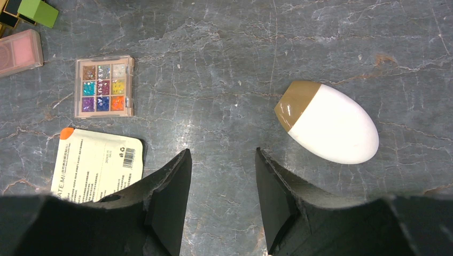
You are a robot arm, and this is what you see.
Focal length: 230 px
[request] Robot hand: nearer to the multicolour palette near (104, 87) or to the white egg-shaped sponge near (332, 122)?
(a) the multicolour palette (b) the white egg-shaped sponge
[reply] b
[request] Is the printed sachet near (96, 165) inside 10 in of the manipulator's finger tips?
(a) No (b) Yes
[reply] b
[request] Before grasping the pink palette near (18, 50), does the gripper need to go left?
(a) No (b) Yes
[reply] b
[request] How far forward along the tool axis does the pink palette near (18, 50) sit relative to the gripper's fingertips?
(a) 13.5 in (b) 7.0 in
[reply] b
